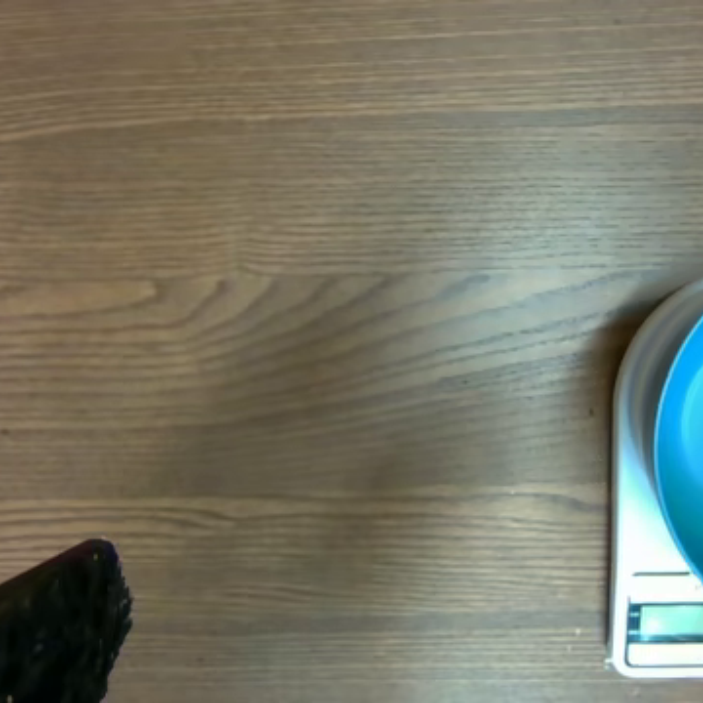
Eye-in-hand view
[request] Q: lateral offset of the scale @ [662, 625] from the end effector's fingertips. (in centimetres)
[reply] right 12.2cm
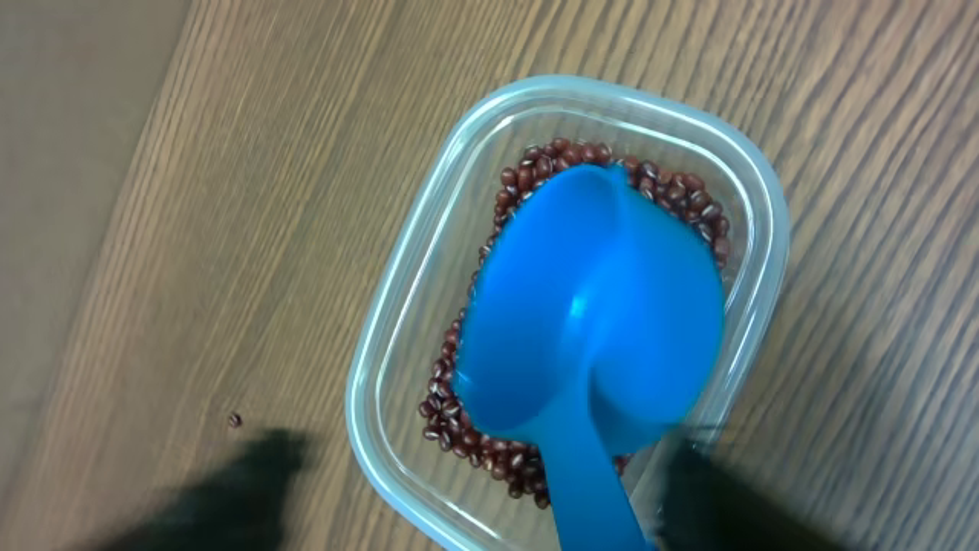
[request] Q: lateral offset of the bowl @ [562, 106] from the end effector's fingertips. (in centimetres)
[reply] right 2.6cm
